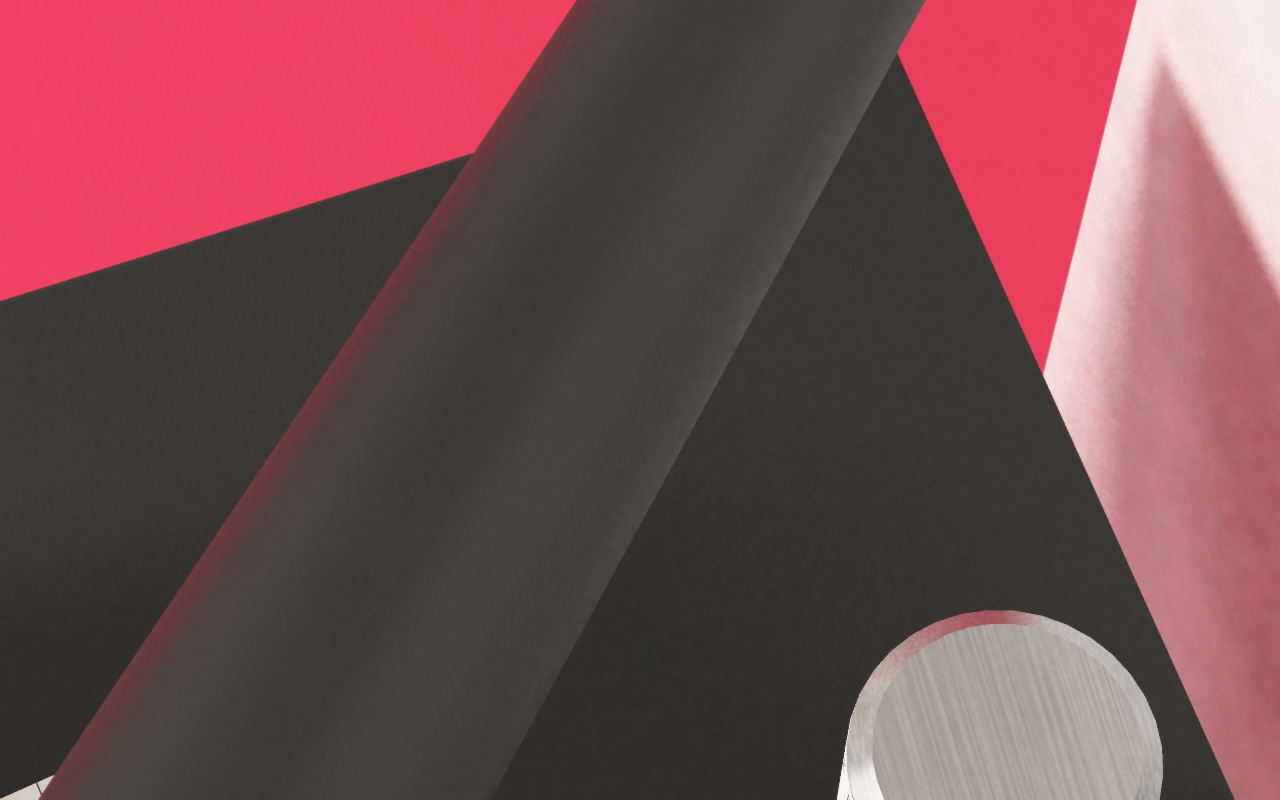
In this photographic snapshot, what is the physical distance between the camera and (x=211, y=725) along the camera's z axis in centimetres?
36.9

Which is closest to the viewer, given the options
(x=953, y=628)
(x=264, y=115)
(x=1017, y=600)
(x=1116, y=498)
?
(x=953, y=628)

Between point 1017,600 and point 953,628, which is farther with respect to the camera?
point 1017,600

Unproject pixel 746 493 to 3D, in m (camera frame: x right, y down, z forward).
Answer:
(0.023, 0.020, 0.722)

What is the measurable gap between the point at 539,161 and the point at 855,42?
6.3 cm

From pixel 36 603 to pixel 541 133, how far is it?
29.8 cm

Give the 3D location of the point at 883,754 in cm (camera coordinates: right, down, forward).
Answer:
(4.1, 5.9, 55.7)

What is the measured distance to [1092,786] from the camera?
1.819 feet

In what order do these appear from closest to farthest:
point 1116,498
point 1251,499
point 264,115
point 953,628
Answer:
point 953,628
point 1251,499
point 1116,498
point 264,115

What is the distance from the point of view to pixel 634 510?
16.72 inches

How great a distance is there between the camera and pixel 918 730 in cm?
55.9

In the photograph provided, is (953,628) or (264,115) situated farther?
(264,115)

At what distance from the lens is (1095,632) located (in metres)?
0.709

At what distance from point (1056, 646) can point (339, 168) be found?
928mm

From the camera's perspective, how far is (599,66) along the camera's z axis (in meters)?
0.458

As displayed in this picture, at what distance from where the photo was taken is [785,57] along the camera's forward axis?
18.42 inches

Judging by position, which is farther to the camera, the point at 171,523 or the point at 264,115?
the point at 264,115

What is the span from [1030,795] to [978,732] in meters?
0.014

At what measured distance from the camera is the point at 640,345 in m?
0.427

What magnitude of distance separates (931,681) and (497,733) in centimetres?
18.2

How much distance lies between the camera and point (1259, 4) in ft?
2.458

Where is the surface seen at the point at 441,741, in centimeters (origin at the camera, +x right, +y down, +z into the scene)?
(-2.3, 3.9, 38.2)

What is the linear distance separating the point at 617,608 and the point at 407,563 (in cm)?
32.4
